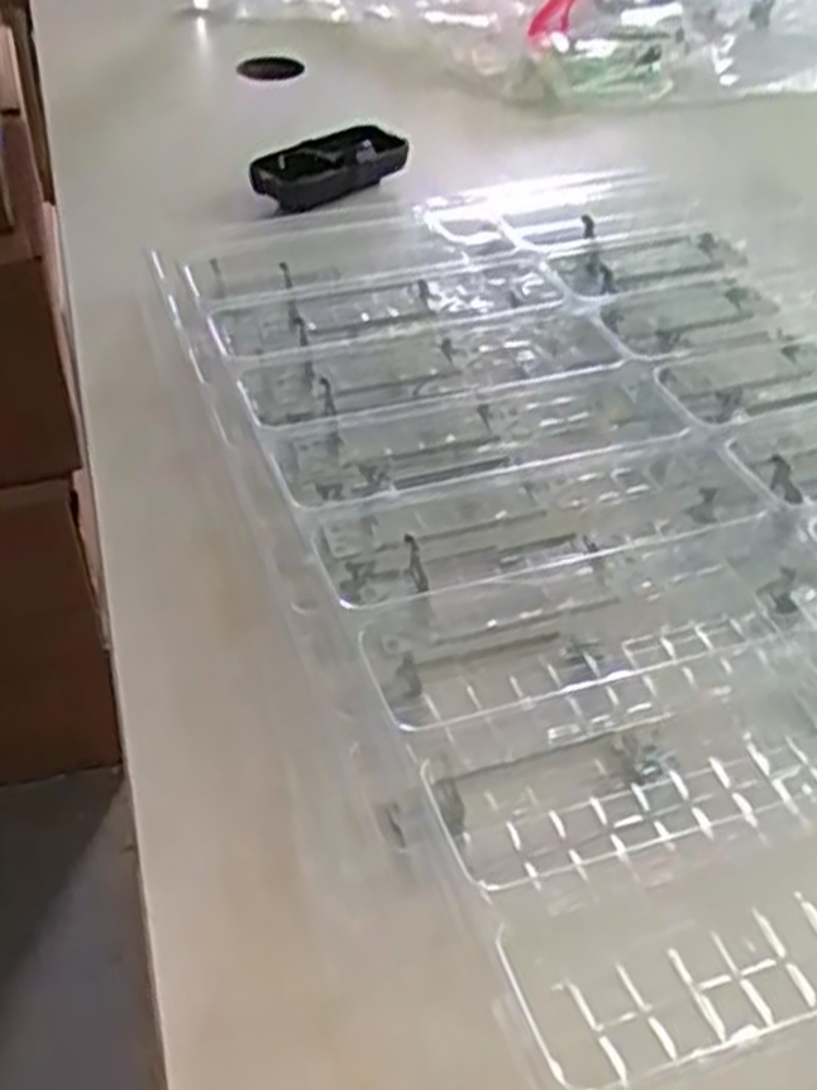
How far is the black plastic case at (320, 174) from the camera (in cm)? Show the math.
Edge pixels: (254, 191), (406, 139)
Actual size: about 10.9 cm
Apparent size = sqrt((406 - 254)^2 + (191 - 139)^2) = 161 px
Focal length: about 1050 px
Depth = focal length * actual size / apparent size = 1050 * 10.9 / 161 = 71.1 cm
